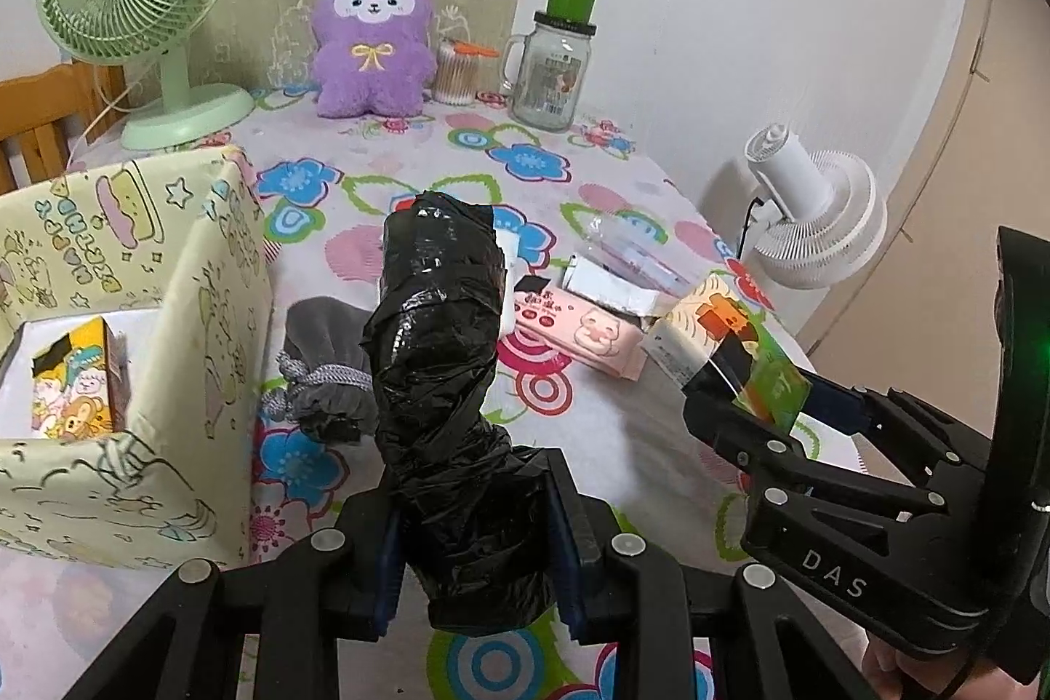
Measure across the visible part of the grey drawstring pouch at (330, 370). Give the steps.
Actual span ≈ 5.9 cm
Edges: (312, 440), (348, 304)
Apparent span = √((348 - 312)² + (440 - 304)²) = 141 px
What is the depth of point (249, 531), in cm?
14.9
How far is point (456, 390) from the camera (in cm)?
9.8
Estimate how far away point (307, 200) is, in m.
0.31
